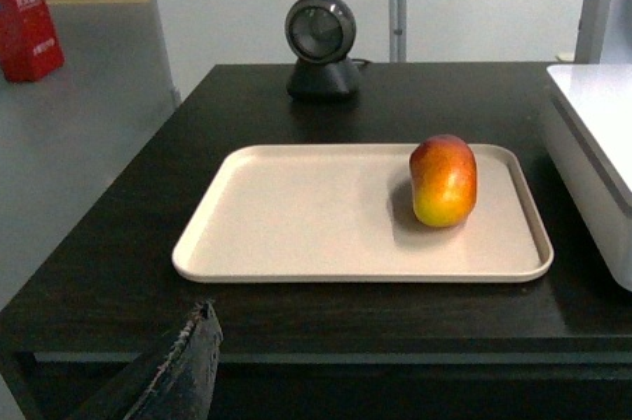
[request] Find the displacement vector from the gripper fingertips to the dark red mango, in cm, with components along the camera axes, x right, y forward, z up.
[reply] [3.2, 37.2, 3.1]
